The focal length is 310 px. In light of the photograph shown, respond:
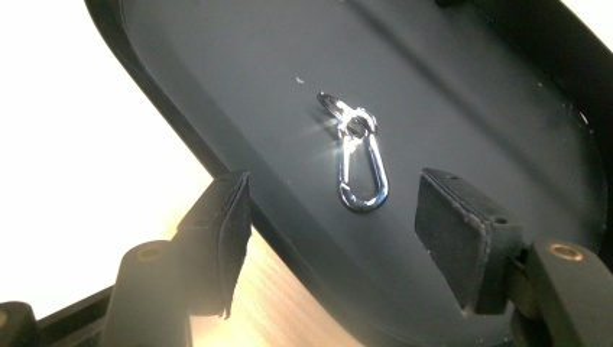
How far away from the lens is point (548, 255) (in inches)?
2.48

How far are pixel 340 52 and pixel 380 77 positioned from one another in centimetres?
2.4

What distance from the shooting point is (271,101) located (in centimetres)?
15.8

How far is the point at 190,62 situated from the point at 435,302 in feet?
0.560

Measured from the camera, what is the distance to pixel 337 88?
158 mm

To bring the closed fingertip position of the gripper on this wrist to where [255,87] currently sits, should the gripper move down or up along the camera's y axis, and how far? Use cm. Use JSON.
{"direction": "up", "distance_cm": 5.2}

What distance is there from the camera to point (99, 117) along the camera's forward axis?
0.160 meters

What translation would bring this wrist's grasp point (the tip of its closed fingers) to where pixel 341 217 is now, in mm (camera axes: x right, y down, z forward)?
(9, 13, 41)

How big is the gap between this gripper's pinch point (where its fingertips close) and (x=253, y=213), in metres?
0.056

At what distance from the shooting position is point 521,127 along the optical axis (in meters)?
0.153

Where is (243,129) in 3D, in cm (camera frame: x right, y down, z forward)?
(-3.1, -2.3, 15.8)

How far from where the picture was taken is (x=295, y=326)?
0.491ft

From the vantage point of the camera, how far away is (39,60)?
16.4 centimetres

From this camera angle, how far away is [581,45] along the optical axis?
0.437 feet

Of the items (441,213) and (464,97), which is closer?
(441,213)

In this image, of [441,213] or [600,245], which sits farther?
[600,245]

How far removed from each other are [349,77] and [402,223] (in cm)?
7.7

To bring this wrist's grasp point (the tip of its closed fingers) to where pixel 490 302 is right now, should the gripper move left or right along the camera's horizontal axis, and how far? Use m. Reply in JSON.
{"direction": "right", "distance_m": 0.034}

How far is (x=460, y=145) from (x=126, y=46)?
177 millimetres

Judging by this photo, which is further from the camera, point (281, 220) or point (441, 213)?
point (281, 220)

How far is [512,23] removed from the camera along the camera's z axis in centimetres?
15.0

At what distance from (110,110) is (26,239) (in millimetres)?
77

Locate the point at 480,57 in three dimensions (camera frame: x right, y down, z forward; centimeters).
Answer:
(8.8, -5.9, 15.6)

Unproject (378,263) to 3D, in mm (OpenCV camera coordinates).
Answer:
(35, 43, 151)
